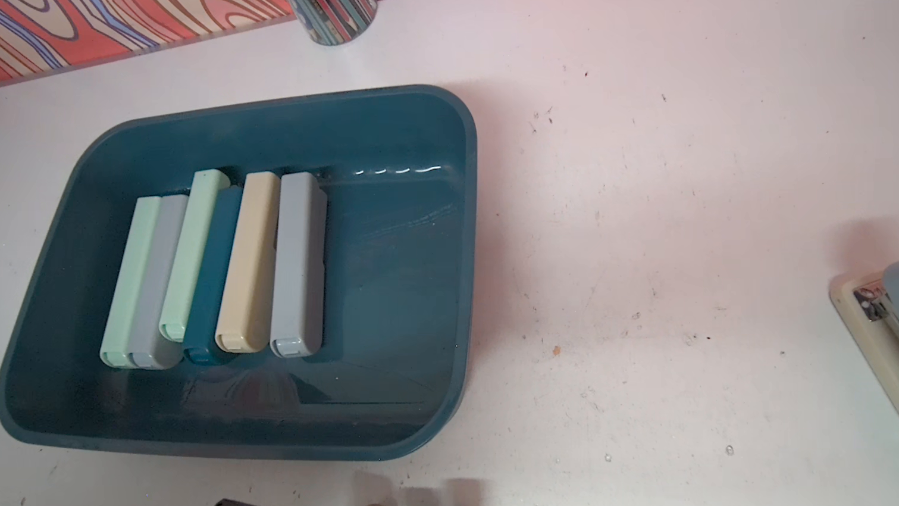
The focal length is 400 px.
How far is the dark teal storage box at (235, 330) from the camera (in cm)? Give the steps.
Physical span ≈ 25.5 cm
Endpoints: (233, 457), (240, 105)
Span in pixels = √((240 − 233)² + (457 − 105)²) = 352 px
Depth = focal length × physical span / span in pixels = 400 × 25.5 / 352 = 29.0 cm
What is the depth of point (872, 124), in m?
0.308
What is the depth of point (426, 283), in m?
0.331
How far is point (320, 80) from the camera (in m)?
0.417
